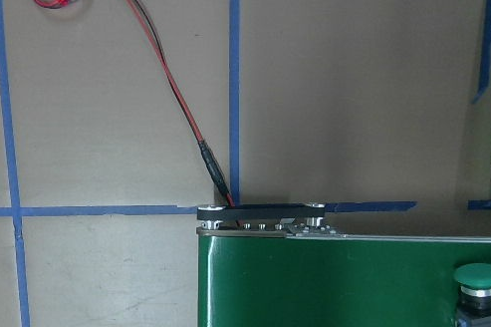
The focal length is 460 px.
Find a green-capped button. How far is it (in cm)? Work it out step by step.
Position in the image: (476, 275)
Edge pixels: (480, 263), (480, 288)
Size in pixels = 288 - 263 = 25 px
Physical size ≈ 2.3 cm
Distance = focal length × physical size / size in pixels = 460 × 2.3 / 25 = 42.3 cm
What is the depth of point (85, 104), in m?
0.480
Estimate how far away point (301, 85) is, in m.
0.463
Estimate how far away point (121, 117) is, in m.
0.480
